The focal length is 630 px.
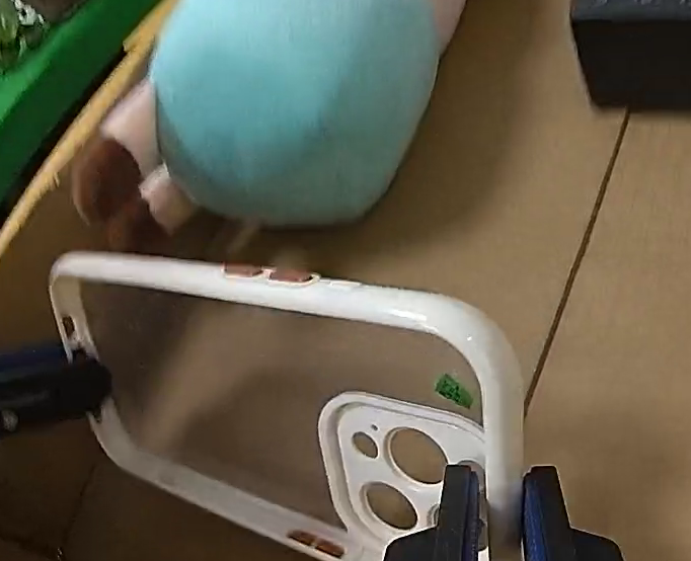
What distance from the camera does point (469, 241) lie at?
198mm

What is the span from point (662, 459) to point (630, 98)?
121 mm

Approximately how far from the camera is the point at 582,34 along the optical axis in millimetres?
174

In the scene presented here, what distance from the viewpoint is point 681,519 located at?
119 millimetres

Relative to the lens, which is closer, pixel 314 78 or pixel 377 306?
pixel 377 306

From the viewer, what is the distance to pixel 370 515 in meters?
0.147

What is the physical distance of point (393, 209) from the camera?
0.224m

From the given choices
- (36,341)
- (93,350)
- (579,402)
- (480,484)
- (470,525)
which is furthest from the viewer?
(36,341)

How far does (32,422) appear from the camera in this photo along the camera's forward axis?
0.166 m

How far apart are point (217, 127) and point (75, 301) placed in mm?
69

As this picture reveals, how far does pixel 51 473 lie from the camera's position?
8.92 inches

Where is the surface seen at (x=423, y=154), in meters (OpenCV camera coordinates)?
(0.028, -0.048, 0.233)

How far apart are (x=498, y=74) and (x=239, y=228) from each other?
12.6cm

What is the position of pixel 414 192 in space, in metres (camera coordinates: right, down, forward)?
(0.025, -0.032, 0.224)

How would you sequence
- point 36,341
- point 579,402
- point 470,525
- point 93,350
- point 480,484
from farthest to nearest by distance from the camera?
point 36,341 → point 93,350 → point 579,402 → point 480,484 → point 470,525

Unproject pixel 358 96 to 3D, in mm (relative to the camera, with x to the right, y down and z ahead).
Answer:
(2, -53, 176)

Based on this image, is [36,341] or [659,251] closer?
[659,251]

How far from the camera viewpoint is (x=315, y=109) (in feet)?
0.561

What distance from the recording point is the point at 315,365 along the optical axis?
0.194m

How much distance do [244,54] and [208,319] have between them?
10.8cm

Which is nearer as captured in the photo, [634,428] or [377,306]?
[377,306]

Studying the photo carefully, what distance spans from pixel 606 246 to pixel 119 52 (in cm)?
101.4

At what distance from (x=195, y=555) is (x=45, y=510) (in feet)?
0.271
